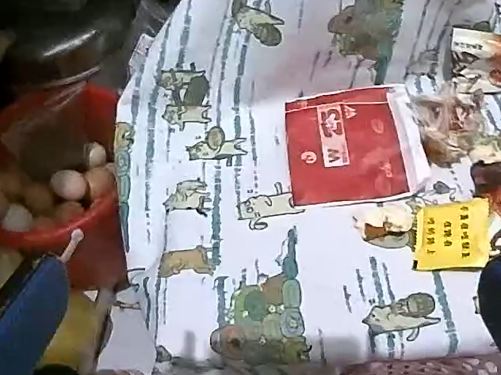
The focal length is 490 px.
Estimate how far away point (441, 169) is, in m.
0.406
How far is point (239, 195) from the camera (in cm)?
39.2
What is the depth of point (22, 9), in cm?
54.5
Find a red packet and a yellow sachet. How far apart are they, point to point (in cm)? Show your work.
Red packet: at (353, 145), depth: about 41.1 cm
Yellow sachet: at (450, 235), depth: about 34.3 cm
Offset in the image plane: about 9.2 cm
Depth offset = 41.1 - 34.3 = 6.8 cm
Total distance = sqrt(offset in the image plane^2 + depth offset^2) = sqrt(9.2^2 + 6.8^2) = 11.4 cm
